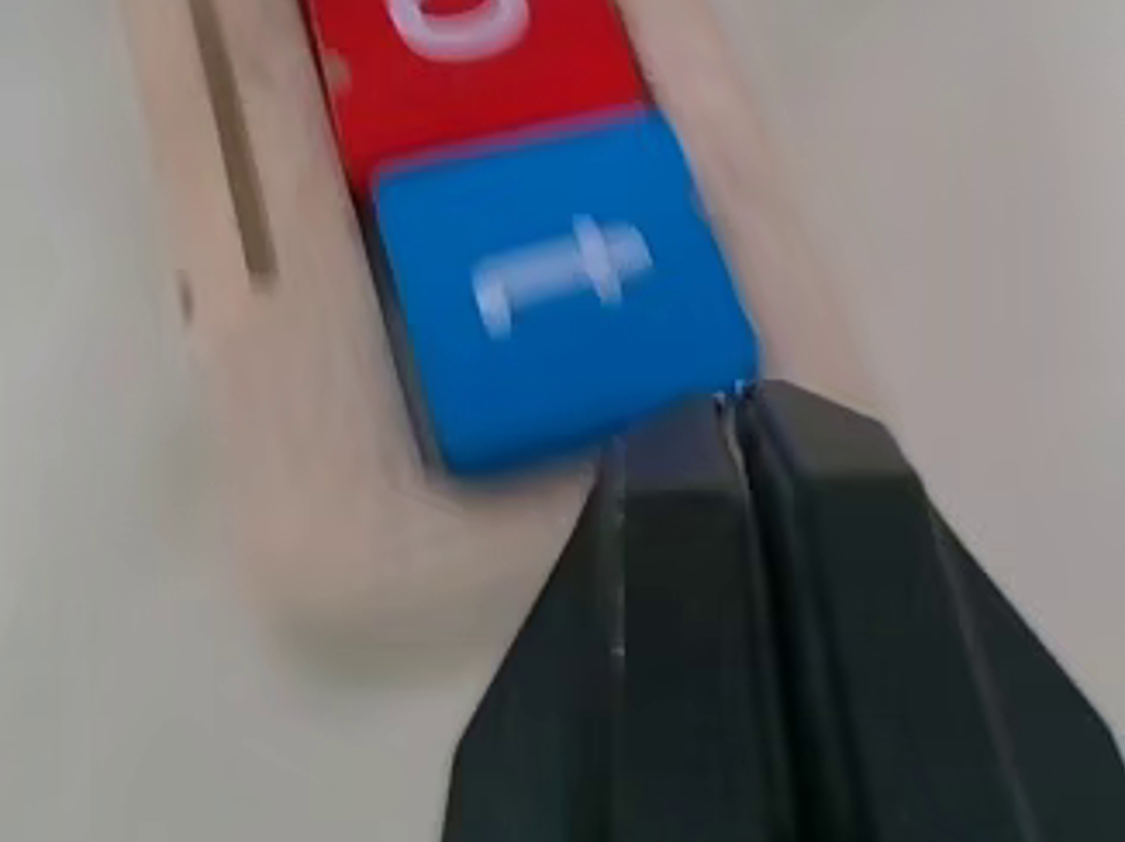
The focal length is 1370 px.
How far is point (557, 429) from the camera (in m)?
0.114
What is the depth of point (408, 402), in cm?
12.0
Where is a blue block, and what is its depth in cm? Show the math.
Pixel: (564, 291)
Endpoints: (406, 332), (714, 241)
Size in pixels = √((714 - 406)² + (332 - 241)²) = 321 px
Physical size ≈ 2.9 cm
Distance = focal length · physical size / size in pixels = 1370 · 2.9 / 321 = 12.4 cm
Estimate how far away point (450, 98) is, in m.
0.129
